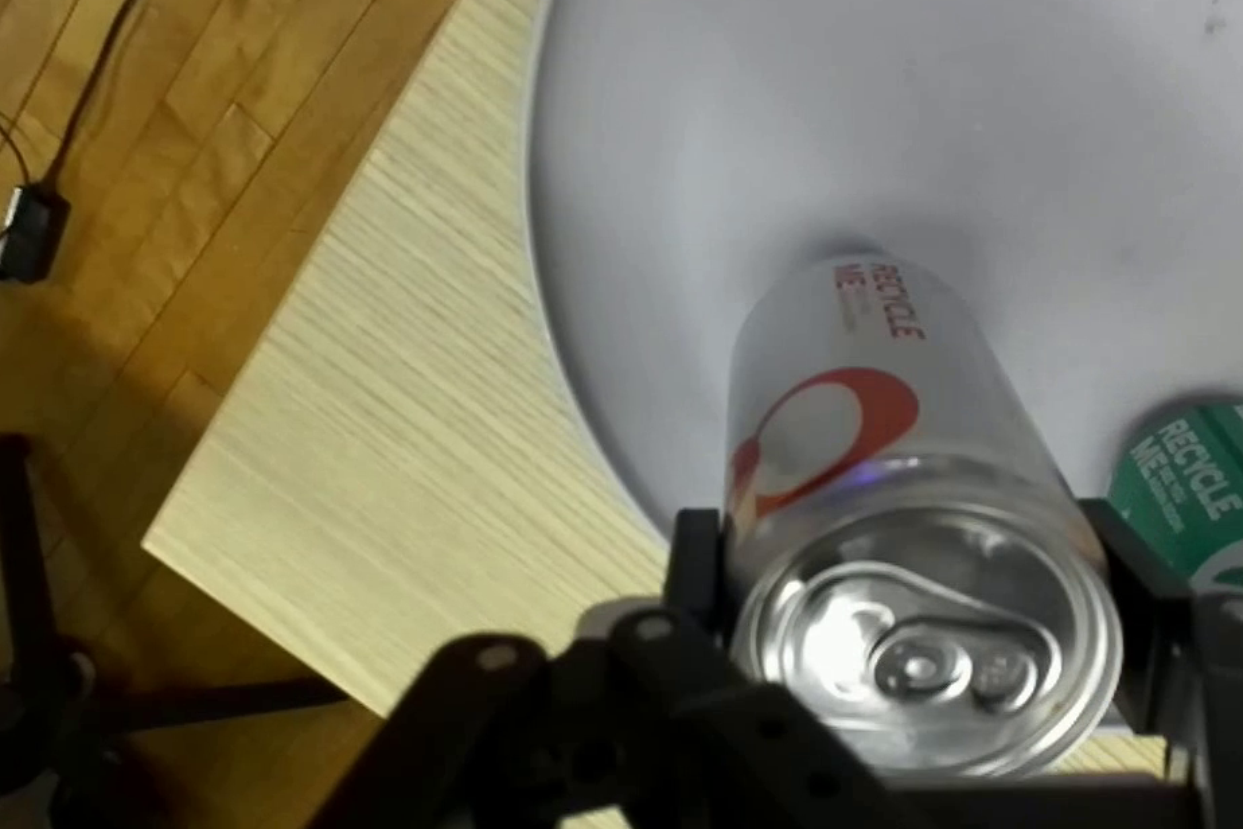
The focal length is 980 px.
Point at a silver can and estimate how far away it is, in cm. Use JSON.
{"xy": [914, 553], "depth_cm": 13.5}
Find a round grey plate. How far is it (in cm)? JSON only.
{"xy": [1224, 176], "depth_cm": 21.1}
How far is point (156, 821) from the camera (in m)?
1.50
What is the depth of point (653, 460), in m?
0.26
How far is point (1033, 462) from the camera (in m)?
0.14
